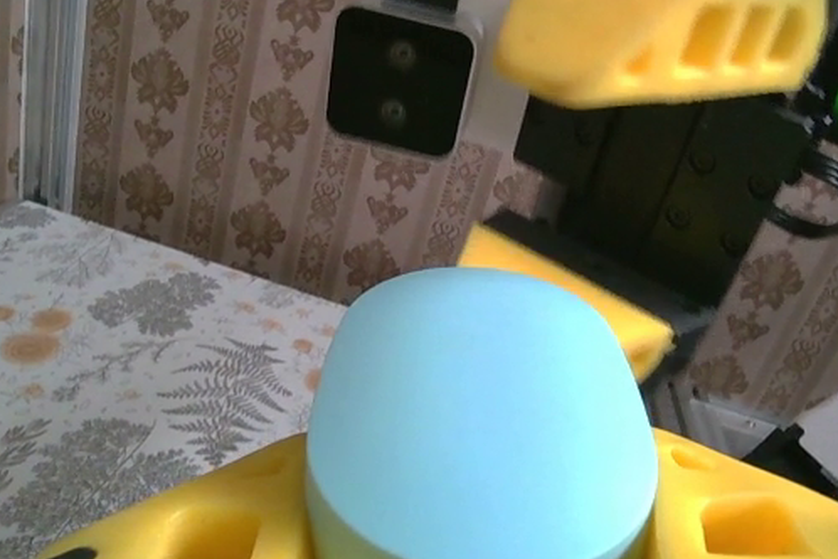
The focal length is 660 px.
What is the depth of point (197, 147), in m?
0.743
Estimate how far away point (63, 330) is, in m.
0.547
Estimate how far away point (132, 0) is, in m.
0.696
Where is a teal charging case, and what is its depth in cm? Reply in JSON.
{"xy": [483, 462], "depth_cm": 6.5}
